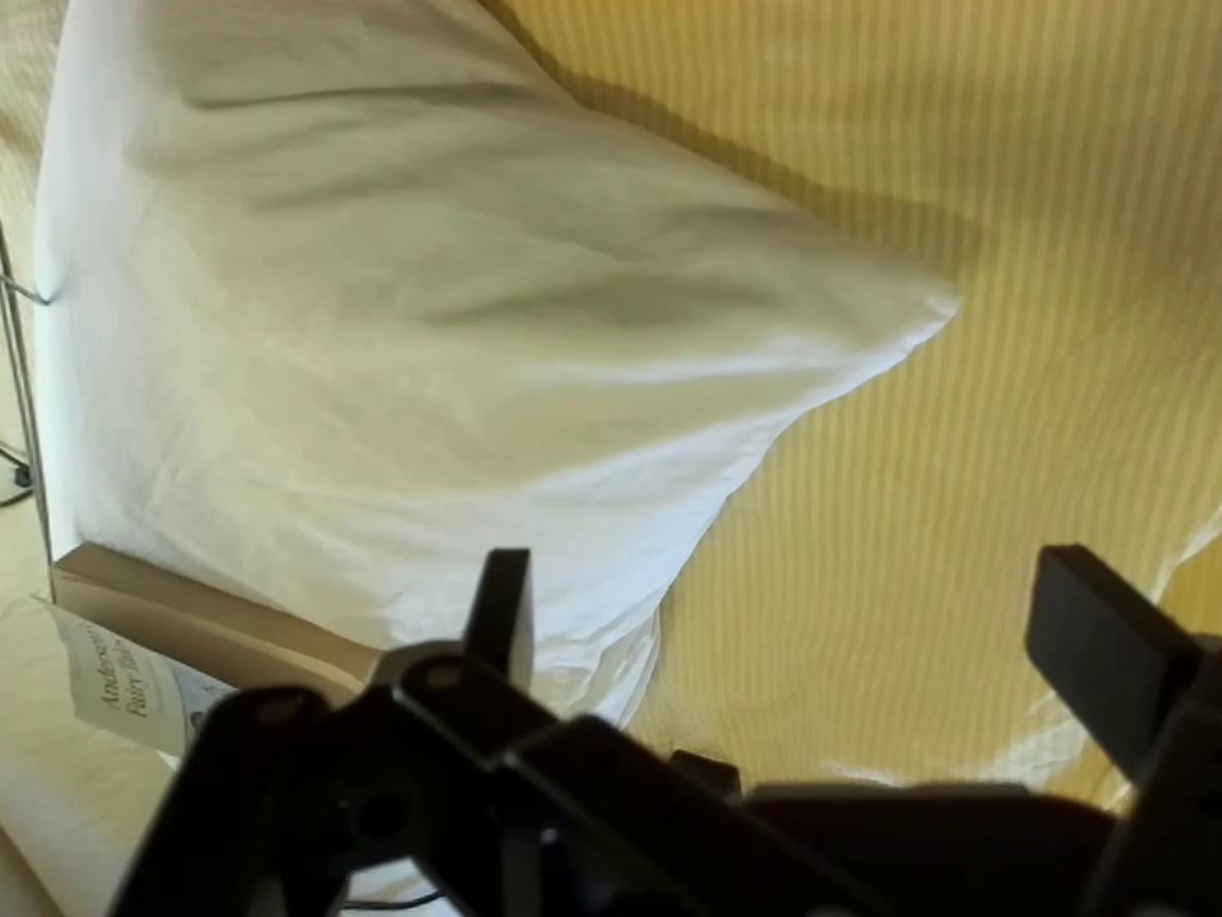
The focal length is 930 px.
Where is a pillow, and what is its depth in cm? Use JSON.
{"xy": [364, 317], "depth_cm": 38.2}
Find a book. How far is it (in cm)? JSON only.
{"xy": [213, 624], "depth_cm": 47.4}
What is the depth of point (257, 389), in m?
0.40
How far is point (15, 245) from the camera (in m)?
0.65
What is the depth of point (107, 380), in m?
0.43
